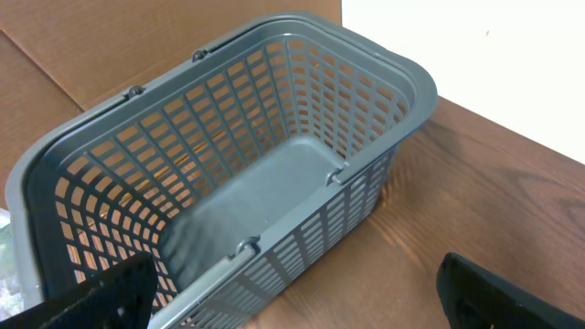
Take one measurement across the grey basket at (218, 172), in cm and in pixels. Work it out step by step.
Real size ≈ 42.1 cm
Edge pixels: (25, 295), (426, 72)
Size in pixels = √((426 - 25)² + (295 - 72)²) = 459 px
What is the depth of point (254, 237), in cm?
24.1
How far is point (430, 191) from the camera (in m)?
0.542
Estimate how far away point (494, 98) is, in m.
0.581
